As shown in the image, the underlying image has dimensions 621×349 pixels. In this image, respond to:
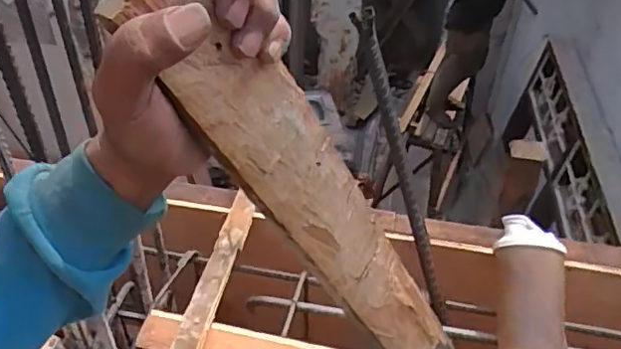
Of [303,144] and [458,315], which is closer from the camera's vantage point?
[303,144]

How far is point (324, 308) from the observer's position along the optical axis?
2.660ft

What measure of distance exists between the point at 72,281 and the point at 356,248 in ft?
0.658

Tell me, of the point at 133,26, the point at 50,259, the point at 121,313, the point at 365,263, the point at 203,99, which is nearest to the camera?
the point at 133,26

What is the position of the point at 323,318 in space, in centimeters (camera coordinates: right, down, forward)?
(1.6, 20.3, 81.4)

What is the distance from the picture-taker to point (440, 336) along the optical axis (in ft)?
1.902

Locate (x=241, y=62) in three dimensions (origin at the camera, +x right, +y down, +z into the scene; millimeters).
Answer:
(-34, -56, 273)

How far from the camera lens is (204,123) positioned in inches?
10.72

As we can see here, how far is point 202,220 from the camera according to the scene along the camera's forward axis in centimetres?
89.2

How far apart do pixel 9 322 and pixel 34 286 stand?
0.033 m

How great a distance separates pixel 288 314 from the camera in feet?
2.594

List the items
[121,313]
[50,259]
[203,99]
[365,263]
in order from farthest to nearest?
[121,313] > [365,263] > [50,259] > [203,99]

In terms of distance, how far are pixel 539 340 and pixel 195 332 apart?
1.418 feet

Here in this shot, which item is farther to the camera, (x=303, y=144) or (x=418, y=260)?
(x=418, y=260)

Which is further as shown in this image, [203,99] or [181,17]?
[203,99]

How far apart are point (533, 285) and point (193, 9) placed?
663 millimetres

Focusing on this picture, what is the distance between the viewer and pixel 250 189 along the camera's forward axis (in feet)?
1.039

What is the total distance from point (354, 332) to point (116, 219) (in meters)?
0.580

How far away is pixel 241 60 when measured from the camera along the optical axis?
27.2cm

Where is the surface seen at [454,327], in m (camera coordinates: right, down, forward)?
(0.188, 0.205, 0.803)

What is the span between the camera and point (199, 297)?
0.731 m

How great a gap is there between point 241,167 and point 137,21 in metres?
0.105

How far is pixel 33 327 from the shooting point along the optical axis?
0.326 metres
